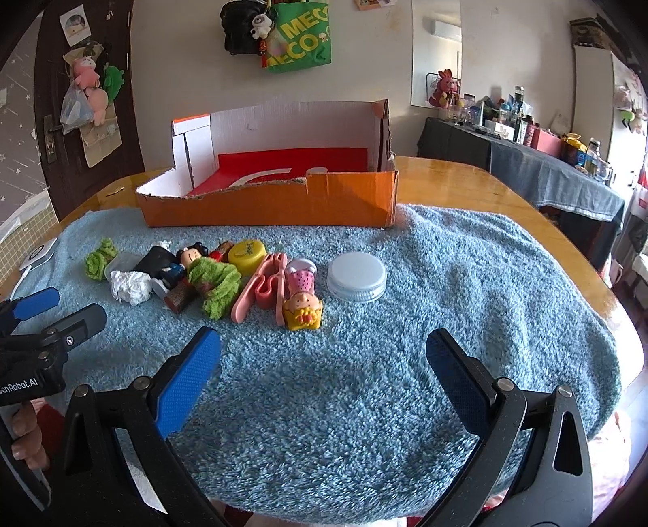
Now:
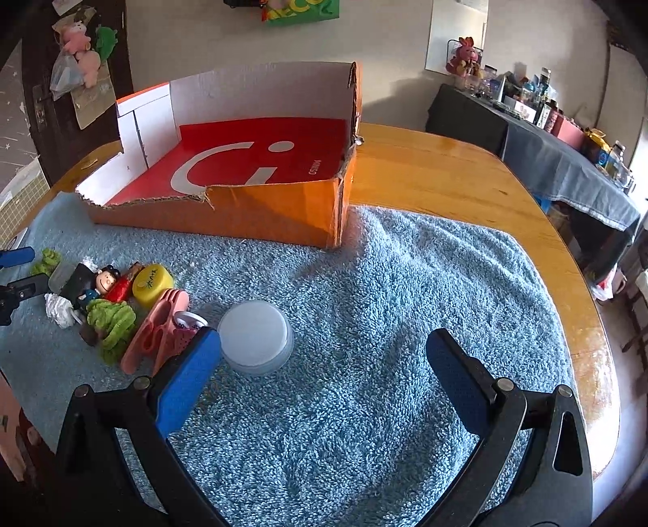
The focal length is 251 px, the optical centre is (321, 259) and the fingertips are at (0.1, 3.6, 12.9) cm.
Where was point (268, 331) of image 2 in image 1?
[371, 267]
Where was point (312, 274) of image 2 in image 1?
[382, 240]
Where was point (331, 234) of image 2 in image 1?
[389, 215]
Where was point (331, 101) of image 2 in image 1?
[356, 133]
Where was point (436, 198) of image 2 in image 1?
[443, 200]
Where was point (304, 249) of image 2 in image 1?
[368, 229]
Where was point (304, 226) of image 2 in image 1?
[371, 209]
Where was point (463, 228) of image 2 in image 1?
[471, 213]
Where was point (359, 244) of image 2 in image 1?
[407, 221]
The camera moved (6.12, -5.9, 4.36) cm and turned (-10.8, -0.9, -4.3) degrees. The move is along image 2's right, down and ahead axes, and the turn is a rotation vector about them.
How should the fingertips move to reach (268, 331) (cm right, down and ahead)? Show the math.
Match in image 1: (371, 267)
Lens distortion: small
With the camera's turn undone = (371, 267) rotated by (10.8, 0.9, 4.3) degrees = (377, 223)
Disparity in x = 377 - 268 = 109 px
Pixels from centre = 377 - 321 = 56 px
Depth = (focal length * move right - pixels from centre * move ahead) / disparity = (251 * 6.12 - 56 * 4.36) / 109 = (1536.12 - 244.16) / 109 = 1291.96 / 109 = 11.9 cm
Right of the camera: about -2.7 cm
Down from the camera: about 3.6 cm
From the fingertips = (right, down, depth) - fingertips = (-2.7, 3.6, 11.9) - (0.1, 3.6, 12.9) = (-2.8, 0.0, -1.0) cm
Between the fingers? maybe
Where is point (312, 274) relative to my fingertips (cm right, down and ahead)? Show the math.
Match in image 1: (382, 240)
Lens distortion: small
With the camera's turn undone = (382, 240) rotated by (10.8, 0.9, 4.3) degrees = (391, 196)
Disparity in x = 391 - 312 = 79 px
Pixels from centre = 391 - 321 = 70 px
Depth = (focal length * move right - pixels from centre * move ahead) / disparity = (251 * 6.12 - 70 * 4.36) / 79 = (1536.12 - 305.2) / 79 = 1230.92 / 79 = 15.6 cm
Right of the camera = (x - centre x) * depth / focal length = (312 - 321) * 15.6 / 251 = -0.6 cm
Down from the camera = (y - centre y) * depth / focal length = (274 - 259) * 15.6 / 251 = 0.9 cm
From the fingertips = (right, down, depth) - fingertips = (-0.6, 0.9, 15.6) - (0.1, 3.6, 12.9) = (-0.7, -2.7, 2.7) cm
Between the fingers? no
